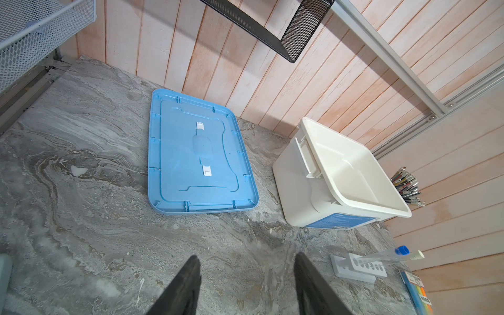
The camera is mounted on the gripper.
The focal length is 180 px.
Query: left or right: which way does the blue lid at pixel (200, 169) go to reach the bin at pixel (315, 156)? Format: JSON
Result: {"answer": "right"}
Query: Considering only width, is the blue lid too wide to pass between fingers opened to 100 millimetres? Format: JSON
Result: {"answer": true}
